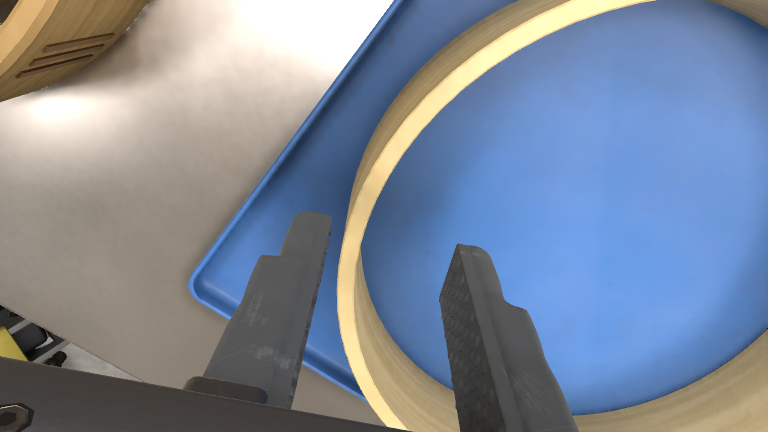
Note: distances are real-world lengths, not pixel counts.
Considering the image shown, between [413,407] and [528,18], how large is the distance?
0.188 m

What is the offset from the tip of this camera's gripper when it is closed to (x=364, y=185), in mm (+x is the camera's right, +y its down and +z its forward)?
(-8, -24, 36)

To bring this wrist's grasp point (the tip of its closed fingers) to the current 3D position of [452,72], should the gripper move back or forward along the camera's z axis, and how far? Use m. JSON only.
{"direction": "forward", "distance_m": 0.019}

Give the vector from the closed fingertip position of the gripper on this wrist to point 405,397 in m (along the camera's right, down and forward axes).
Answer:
(0.010, 0.079, 0.105)

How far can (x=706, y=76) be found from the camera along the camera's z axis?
0.225 metres

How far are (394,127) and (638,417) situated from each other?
23.4 centimetres

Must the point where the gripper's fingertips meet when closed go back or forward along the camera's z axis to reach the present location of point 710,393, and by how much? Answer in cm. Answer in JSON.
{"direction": "forward", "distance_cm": 13.2}

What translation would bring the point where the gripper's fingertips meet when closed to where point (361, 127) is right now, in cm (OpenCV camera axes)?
(-1.1, -5.3, 8.3)

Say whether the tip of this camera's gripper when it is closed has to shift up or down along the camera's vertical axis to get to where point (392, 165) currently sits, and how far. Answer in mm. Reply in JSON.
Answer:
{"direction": "up", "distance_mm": 31}

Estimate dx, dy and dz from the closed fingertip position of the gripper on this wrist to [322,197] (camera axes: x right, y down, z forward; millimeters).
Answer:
(-31, -22, 98)

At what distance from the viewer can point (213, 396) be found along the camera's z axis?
0.062 metres

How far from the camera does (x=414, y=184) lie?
0.811ft

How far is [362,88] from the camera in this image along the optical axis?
0.749 feet

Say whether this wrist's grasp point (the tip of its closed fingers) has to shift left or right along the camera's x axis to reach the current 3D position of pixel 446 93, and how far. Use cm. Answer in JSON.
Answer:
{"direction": "right", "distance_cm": 2.0}

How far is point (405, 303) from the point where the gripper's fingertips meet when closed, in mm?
129

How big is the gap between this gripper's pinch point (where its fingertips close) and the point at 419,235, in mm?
108

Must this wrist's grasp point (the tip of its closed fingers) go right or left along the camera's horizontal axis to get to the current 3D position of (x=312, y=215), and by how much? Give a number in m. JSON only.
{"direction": "left", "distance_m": 0.021}

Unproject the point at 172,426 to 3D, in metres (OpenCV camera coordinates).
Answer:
(-0.024, 0.023, 0.057)

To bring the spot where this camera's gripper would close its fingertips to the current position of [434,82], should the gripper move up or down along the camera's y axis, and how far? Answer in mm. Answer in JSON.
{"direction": "up", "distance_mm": 60}
